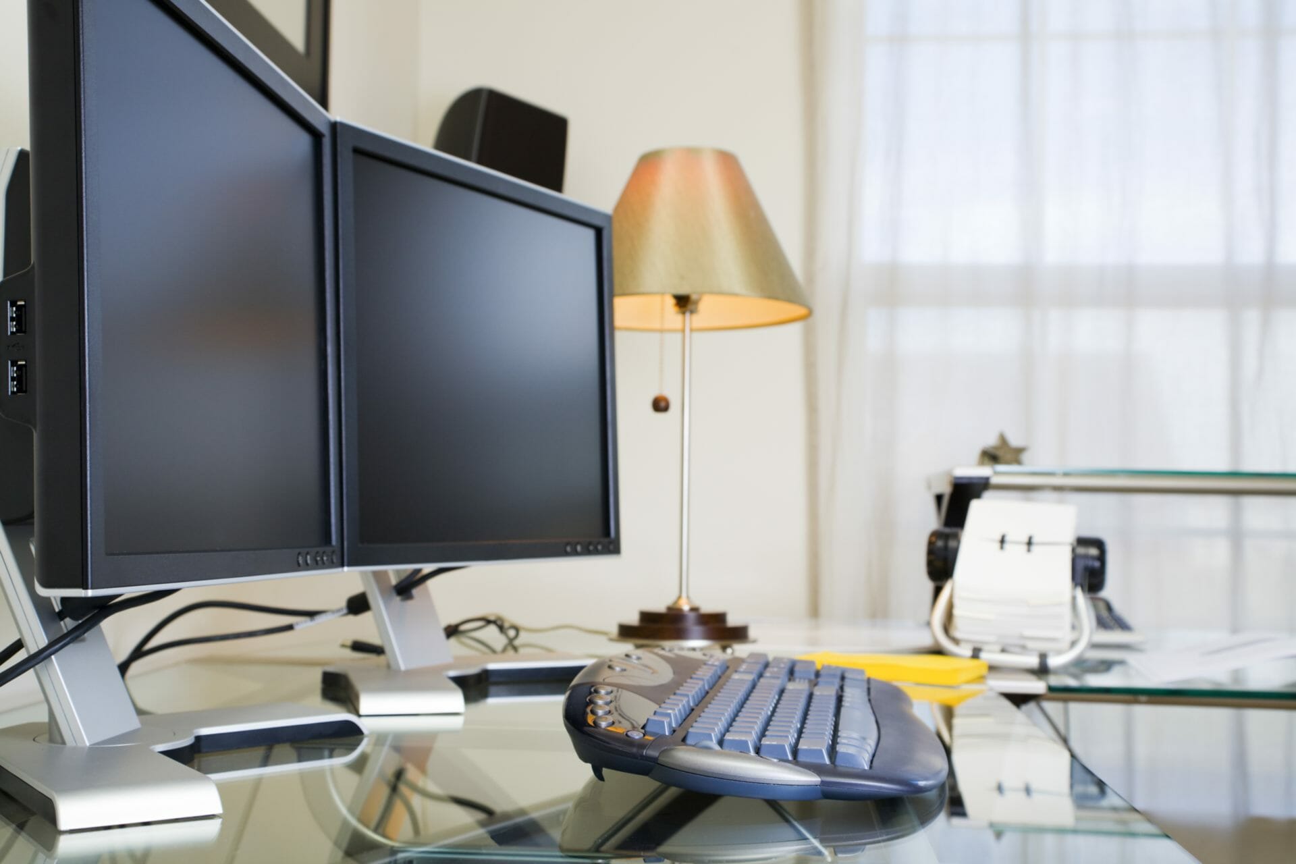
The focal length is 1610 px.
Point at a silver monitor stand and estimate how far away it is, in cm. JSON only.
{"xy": [426, 658], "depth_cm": 137.0}
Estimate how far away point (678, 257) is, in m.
1.844
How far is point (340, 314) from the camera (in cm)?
123.1
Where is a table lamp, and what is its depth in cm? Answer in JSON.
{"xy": [705, 287], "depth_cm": 182.6}
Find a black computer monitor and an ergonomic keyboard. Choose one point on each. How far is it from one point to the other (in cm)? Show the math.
Black computer monitor: at (472, 364), depth ≈ 135.7 cm
Ergonomic keyboard: at (752, 725), depth ≈ 96.6 cm
Gap in the image plane ≈ 31.3 cm
Depth gap = 135.7 − 96.6 = 39.1 cm
Straight-line distance = √(gap in the image plane² + depth gap²) = √(31.3² + 39.1²) = 50.1 cm
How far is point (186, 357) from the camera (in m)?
1.033
